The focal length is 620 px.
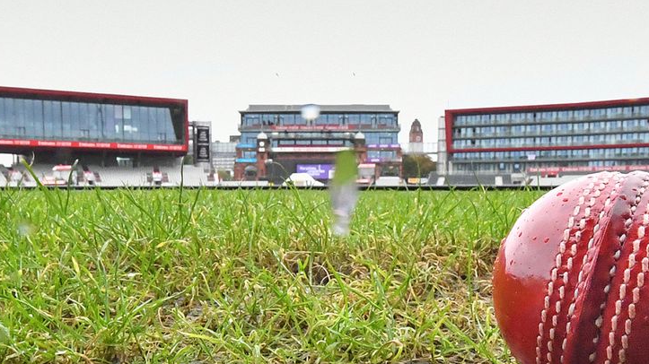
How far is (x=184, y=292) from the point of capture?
3.09 meters

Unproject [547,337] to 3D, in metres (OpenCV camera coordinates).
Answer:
(0.65, 0.46, 1.84)

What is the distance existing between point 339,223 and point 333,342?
58.4 inches

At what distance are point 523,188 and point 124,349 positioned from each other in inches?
165

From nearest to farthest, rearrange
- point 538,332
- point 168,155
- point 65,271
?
point 538,332
point 65,271
point 168,155

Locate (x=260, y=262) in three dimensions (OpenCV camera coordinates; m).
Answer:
(-0.37, 0.46, 3.52)

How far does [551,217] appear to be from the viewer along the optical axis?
191 centimetres

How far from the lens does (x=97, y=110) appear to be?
62462 mm

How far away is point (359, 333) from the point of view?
2.70m

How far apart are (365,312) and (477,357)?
1.87 ft

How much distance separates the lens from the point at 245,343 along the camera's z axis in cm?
251

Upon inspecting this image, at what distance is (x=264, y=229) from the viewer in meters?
3.81

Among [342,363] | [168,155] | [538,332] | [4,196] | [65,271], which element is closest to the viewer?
[538,332]

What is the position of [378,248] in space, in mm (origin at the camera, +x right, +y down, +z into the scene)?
(314, 403, 3703)

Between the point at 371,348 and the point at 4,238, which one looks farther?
the point at 4,238

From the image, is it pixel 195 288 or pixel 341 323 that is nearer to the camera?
pixel 341 323

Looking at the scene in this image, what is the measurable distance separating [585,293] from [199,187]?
3223 mm

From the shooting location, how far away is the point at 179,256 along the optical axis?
339cm

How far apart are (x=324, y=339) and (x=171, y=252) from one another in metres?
1.18

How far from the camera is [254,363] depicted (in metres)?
2.42

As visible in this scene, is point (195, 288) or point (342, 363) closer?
point (342, 363)

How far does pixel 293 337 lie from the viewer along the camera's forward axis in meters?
2.70

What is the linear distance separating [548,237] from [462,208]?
2.81 m
